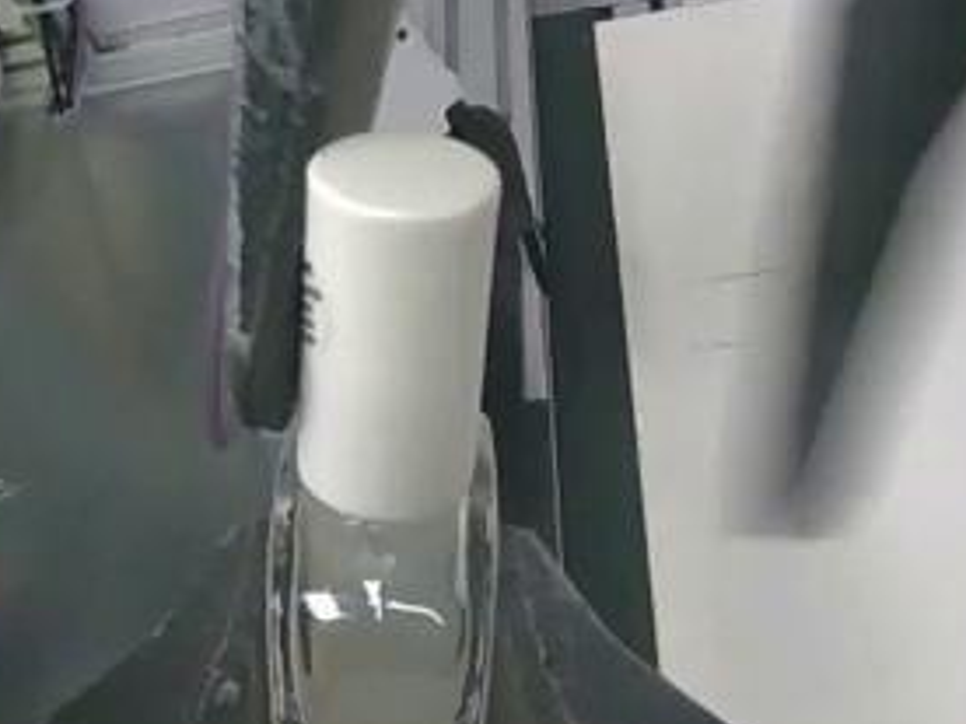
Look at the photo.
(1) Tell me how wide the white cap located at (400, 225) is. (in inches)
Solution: It's about 0.6 in across.
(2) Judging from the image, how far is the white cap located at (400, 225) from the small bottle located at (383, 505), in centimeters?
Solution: Close to 2.6 cm.
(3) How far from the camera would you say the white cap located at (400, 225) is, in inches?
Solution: Close to 4.1 in.
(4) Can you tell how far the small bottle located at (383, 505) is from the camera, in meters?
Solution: It's 0.116 m away.
